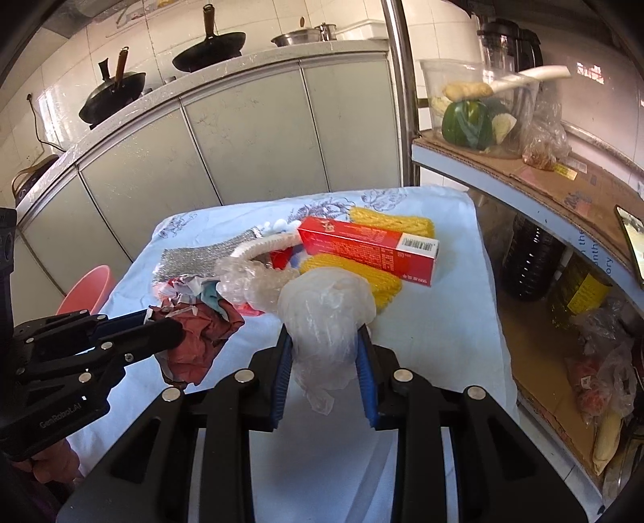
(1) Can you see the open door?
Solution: nope
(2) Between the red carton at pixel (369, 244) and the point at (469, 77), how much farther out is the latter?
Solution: roughly 4.5 cm
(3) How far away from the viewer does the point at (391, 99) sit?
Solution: roughly 81.9 cm
